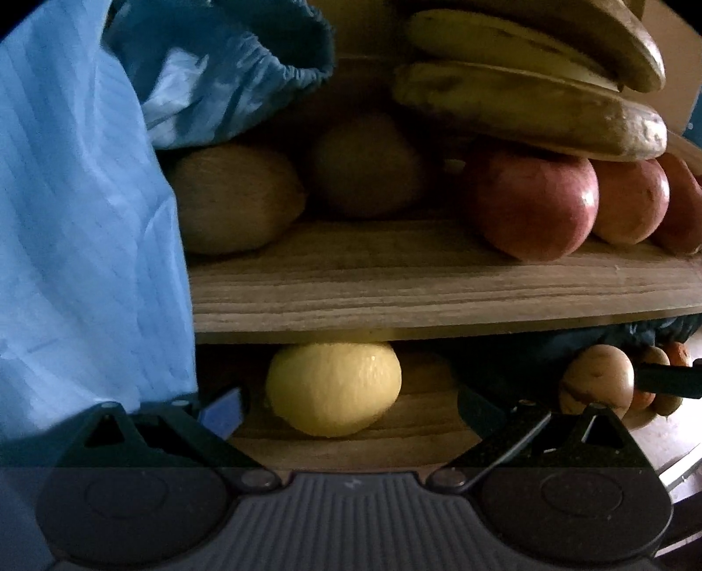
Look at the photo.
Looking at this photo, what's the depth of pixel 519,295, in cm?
12.9 cm

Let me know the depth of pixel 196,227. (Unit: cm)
11.2 cm

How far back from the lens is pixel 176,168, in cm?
10.6 cm

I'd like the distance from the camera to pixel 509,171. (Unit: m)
0.102 m

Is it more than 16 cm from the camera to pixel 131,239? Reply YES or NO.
NO

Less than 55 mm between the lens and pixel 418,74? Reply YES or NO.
NO

